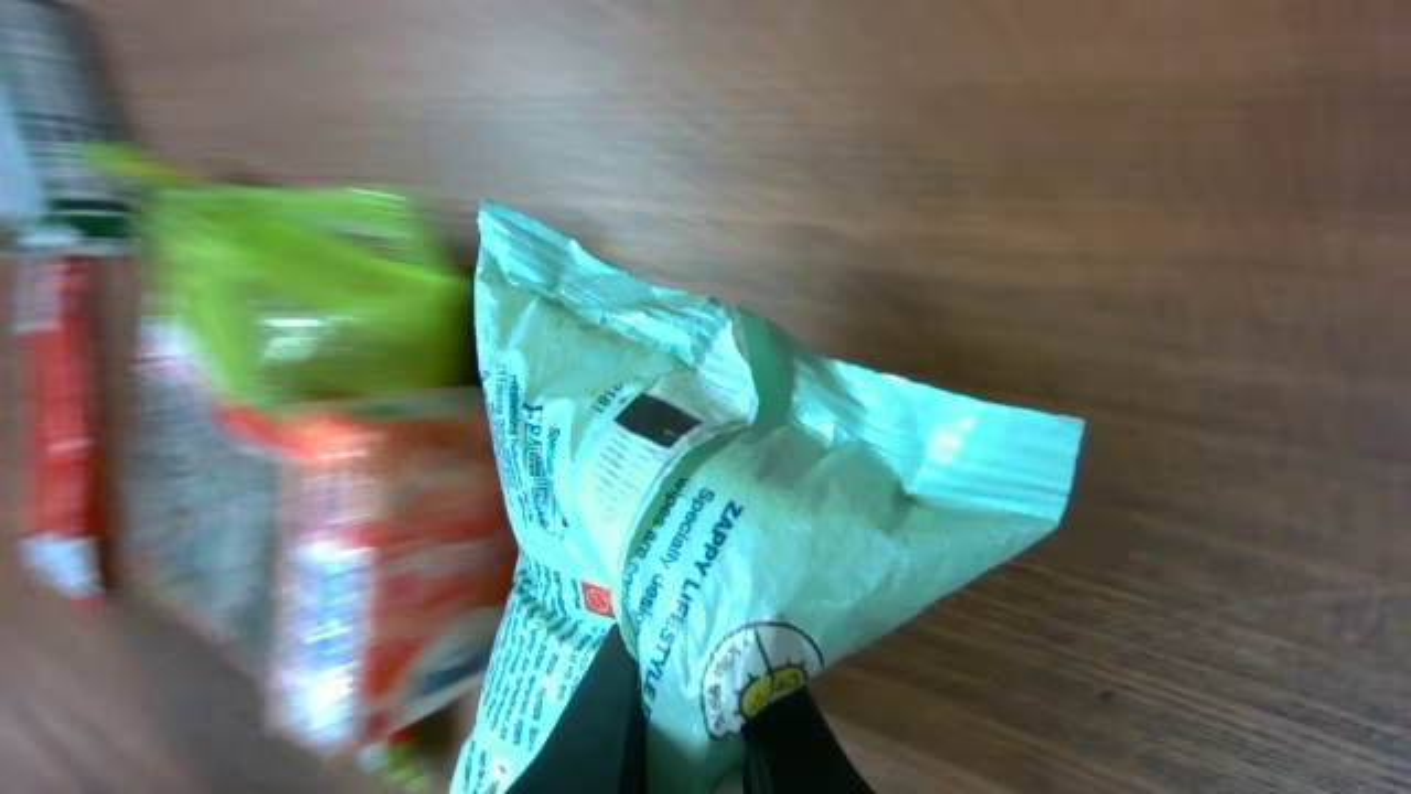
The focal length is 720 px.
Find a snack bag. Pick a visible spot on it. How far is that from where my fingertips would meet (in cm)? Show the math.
Where the fingertips would meet: pixel (697, 657), depth ≈ 9.5 cm
Snack bag: pixel (761, 492), depth ≈ 7.2 cm
Forward = object depth - fingertip depth = 7.2 - 9.5 = -2.3 cm
Right of the fingertips ≈ 0.7 cm
Down from the fingertips ≈ -2.5 cm
Straight-line distance = √(forward² + right² + down²) = √((-2.3)² + 0.7² + (-2.5)²) = 3.5 cm
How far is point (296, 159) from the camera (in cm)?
21.4
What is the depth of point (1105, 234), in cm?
12.2
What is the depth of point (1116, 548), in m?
0.126
